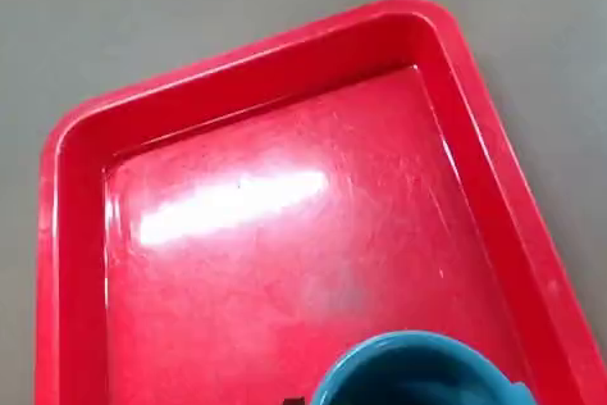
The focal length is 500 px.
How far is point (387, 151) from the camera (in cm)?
29.0
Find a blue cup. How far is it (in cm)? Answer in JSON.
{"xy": [418, 395], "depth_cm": 18.5}
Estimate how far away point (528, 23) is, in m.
0.30
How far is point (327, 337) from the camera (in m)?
0.26
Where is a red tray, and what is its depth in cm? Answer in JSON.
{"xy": [292, 196], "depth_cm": 29.2}
